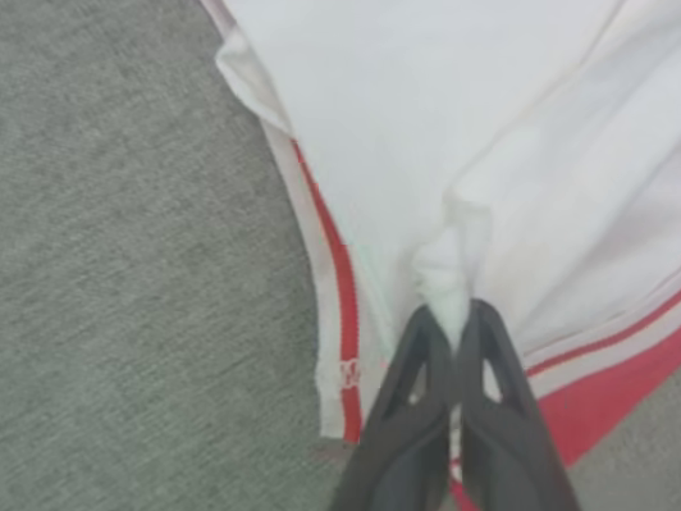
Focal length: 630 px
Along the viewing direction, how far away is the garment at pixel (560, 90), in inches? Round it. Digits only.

5

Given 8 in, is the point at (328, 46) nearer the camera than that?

Yes.

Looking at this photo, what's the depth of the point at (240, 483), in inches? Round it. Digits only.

6

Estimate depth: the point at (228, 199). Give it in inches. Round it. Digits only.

6

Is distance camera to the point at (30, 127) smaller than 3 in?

No.

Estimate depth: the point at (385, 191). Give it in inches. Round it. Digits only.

5

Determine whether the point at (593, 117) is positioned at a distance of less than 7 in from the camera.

Yes.

